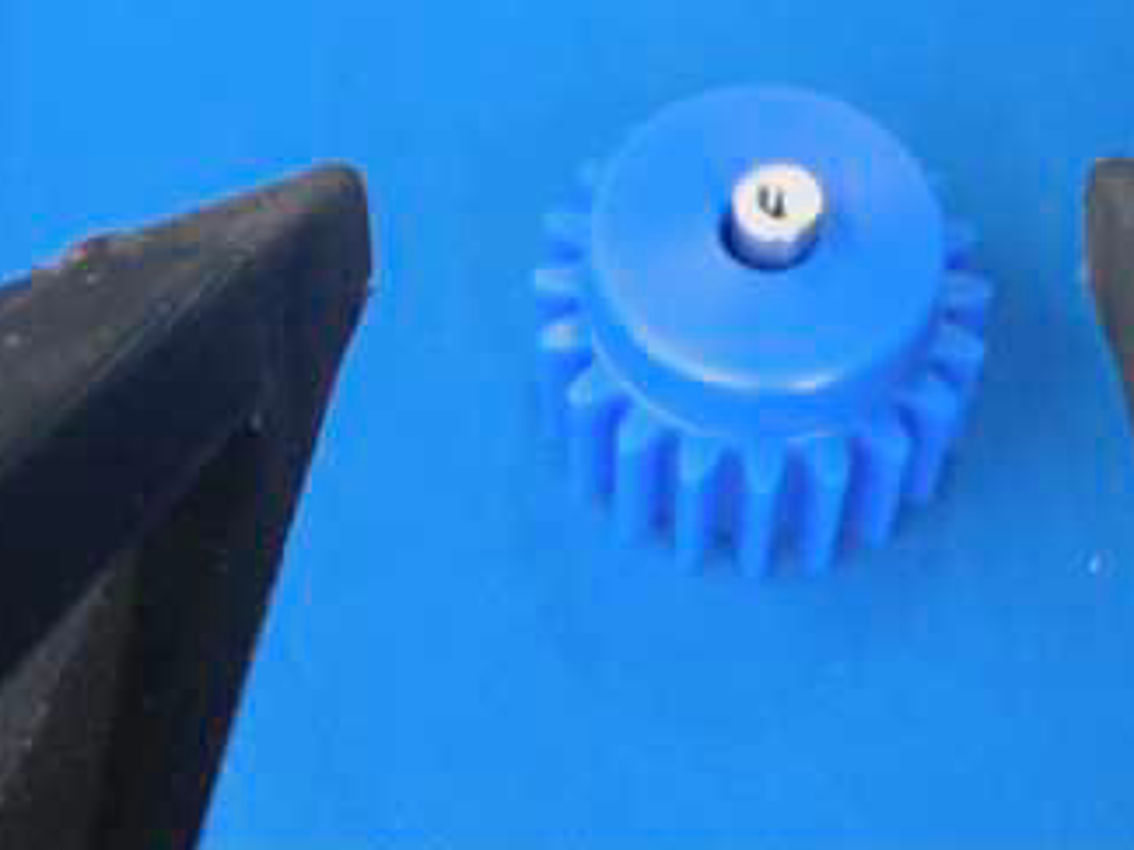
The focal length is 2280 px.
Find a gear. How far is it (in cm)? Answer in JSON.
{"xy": [764, 295], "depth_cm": 30.1}
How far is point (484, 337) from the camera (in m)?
0.344
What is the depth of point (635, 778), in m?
0.307
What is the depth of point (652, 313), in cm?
29.9
